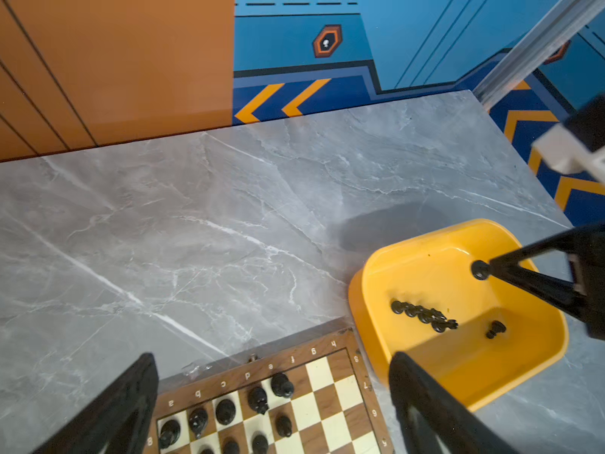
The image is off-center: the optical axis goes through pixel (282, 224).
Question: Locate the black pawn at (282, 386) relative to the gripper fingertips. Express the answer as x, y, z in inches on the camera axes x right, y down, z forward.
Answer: [0.3, 4.1, 6.4]

